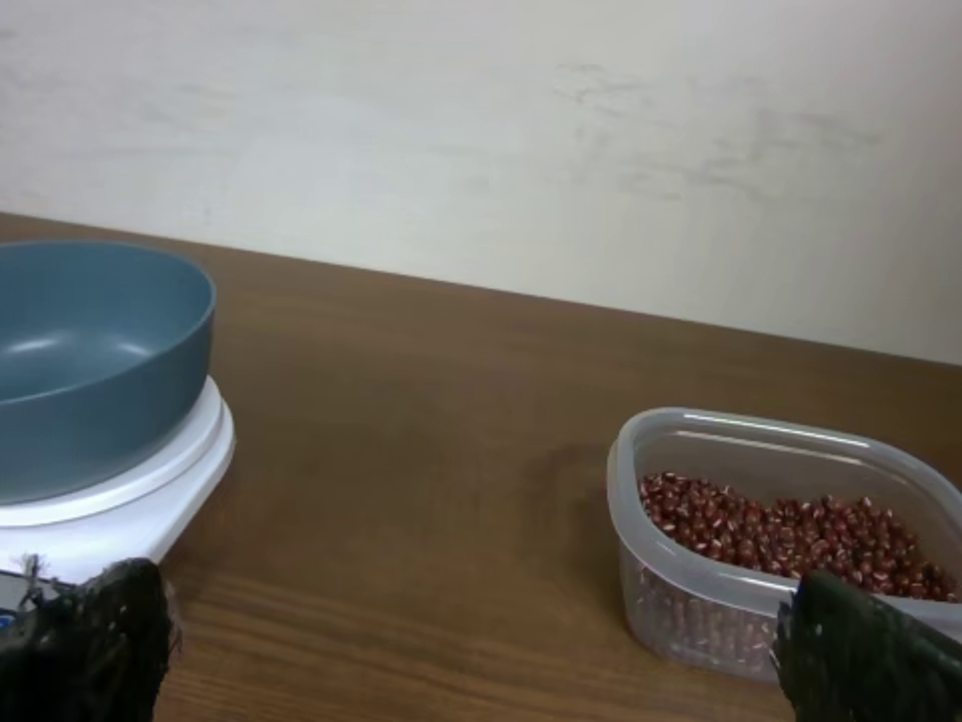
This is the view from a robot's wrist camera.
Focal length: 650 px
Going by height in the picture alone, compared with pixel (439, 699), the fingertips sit higher.
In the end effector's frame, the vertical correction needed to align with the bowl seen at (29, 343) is 6.9 centimeters down.
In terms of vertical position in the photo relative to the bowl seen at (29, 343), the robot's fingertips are further down.
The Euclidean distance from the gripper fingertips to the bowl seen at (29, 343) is 36.6 centimeters.
